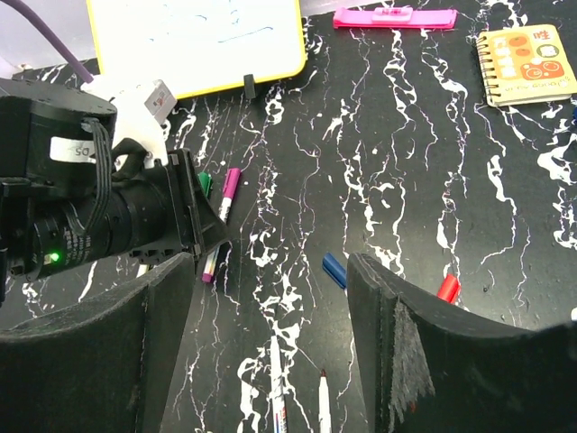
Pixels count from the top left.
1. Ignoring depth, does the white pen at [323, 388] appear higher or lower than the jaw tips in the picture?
Lower
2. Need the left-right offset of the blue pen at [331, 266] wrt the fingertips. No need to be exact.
Right: 51 millimetres
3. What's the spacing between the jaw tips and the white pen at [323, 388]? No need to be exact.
210 millimetres
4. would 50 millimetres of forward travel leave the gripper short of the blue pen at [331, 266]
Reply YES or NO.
YES
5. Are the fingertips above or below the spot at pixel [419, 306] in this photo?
Above
